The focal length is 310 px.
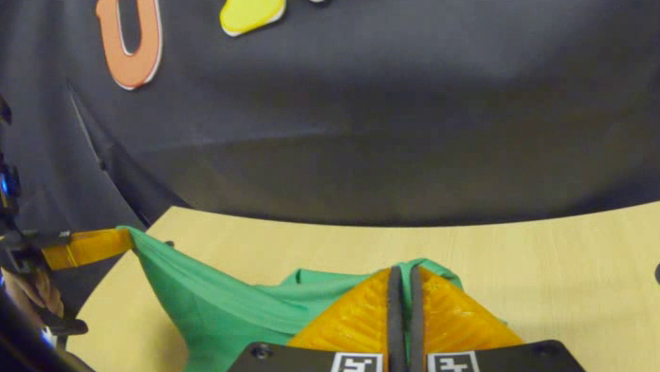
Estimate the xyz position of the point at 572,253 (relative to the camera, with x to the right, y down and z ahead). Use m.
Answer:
(0.283, 0.112, 0.277)

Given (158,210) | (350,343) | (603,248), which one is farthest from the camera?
(158,210)

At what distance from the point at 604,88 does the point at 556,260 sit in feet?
0.77

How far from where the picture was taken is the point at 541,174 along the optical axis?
297 mm

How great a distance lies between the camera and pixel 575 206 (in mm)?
310

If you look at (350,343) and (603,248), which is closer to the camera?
(350,343)

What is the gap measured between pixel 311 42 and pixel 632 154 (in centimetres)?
41.5

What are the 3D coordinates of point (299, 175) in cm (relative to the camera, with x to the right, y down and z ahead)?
(-4.6, -1.7, 45.1)

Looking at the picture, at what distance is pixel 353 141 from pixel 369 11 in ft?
0.58

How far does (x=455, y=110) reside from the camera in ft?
0.94

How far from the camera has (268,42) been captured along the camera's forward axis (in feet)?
1.07

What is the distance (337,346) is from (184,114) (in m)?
0.51

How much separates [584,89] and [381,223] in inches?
13.70

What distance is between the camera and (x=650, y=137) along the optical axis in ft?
0.64

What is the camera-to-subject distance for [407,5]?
23.4cm

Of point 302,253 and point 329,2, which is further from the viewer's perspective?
point 302,253

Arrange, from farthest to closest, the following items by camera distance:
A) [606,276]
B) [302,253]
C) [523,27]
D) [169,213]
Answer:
[169,213], [302,253], [606,276], [523,27]

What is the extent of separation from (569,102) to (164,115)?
635 millimetres

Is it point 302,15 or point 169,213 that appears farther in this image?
point 169,213

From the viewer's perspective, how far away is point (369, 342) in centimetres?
8.5

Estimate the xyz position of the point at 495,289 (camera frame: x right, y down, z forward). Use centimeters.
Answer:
(17.8, 14.5, 29.5)

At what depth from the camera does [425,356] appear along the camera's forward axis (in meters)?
0.07

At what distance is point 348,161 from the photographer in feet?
1.30
